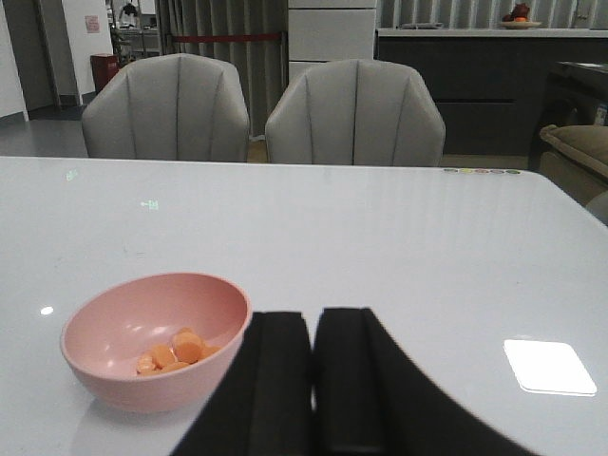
* **front-most of pixel (x=215, y=123), pixel (x=389, y=388):** pixel (x=389, y=388)
* **distance camera to pixel (x=152, y=248) (metres):** 0.59
* **camera-nearest of pixel (x=370, y=148) and pixel (x=554, y=231):** pixel (x=554, y=231)
* **pixel (x=216, y=109) range from camera (metres):** 1.35
* **spatial distance pixel (x=152, y=248) to pixel (x=215, y=123) (metres):** 0.83
* **pixel (x=234, y=117) range from camera (metres):** 1.30
* **Distance (pixel (x=554, y=231), pixel (x=234, y=117)) (metres):** 0.89
